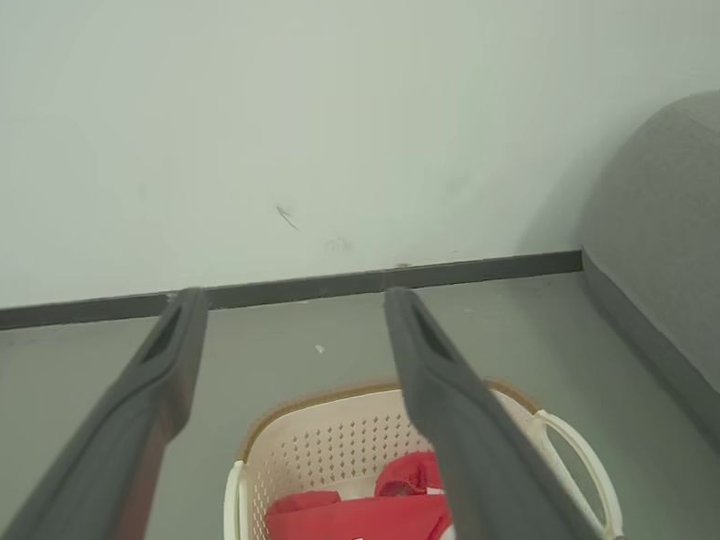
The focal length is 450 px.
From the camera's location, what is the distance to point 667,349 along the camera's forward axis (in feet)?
1.953

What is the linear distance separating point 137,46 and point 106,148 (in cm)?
14.5

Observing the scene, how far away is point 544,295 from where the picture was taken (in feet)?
2.623

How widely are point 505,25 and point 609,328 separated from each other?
0.479m

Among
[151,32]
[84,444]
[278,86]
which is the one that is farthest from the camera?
[278,86]

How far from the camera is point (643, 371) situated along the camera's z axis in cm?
68.0

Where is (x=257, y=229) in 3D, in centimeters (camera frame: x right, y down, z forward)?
(-15.7, -6.1, 68.1)

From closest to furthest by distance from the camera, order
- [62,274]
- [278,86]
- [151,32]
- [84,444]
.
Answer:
1. [84,444]
2. [151,32]
3. [278,86]
4. [62,274]

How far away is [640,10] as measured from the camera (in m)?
0.565

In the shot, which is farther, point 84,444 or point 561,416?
point 561,416

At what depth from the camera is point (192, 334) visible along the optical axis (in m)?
0.093

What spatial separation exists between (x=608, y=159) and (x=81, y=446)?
0.789 metres

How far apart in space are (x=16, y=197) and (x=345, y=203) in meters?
0.473

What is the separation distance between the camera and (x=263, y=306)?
2.476 ft

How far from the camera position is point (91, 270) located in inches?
26.43

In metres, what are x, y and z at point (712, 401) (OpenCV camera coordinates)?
(0.388, 0.145, 0.543)

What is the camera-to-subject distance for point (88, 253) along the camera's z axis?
2.139 feet

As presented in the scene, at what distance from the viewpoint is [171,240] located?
0.663 metres

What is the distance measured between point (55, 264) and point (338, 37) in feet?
1.776

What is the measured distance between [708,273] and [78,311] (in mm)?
860

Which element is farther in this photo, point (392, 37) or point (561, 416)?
point (561, 416)

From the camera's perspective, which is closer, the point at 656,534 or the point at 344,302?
the point at 656,534

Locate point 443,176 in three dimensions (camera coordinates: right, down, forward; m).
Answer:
(0.123, -0.139, 0.678)
